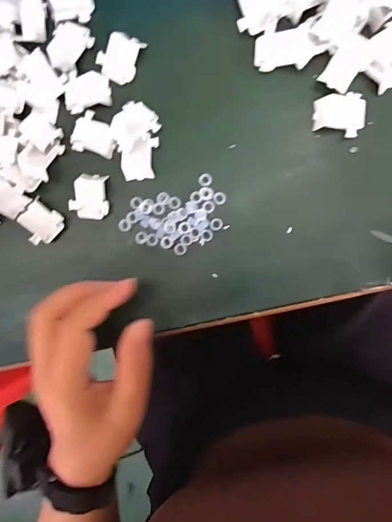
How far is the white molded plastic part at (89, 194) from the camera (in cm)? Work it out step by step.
Edges: (87, 174), (87, 219)
Real size ≈ 3.4 cm
Size in pixels = 219 - 174 = 45 px
Focal length ≈ 380 px
Depth = focal length × real size / size in pixels = 380 × 3.4 / 45 = 28.7 cm
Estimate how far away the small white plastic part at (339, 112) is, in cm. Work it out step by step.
Edges: (312, 115), (365, 115)
Real size ≈ 3.8 cm
Size in pixels = 365 - 312 = 53 px
Depth = focal length × real size / size in pixels = 380 × 3.8 / 53 = 27.2 cm
